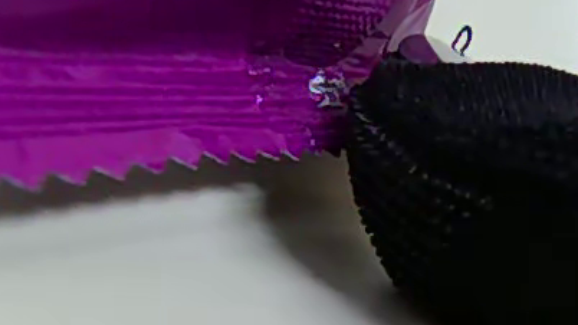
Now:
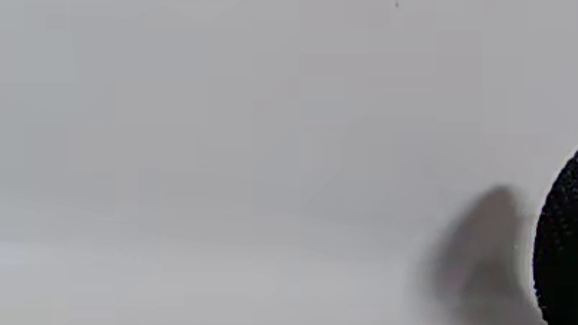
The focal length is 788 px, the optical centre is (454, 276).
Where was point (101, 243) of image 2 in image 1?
out of view
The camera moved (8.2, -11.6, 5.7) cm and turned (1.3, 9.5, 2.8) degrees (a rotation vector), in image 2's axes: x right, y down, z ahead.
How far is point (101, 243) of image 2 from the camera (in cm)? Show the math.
Same point in image 1: out of view, so can't triangulate
Estimated depth ≈ 9.8 cm
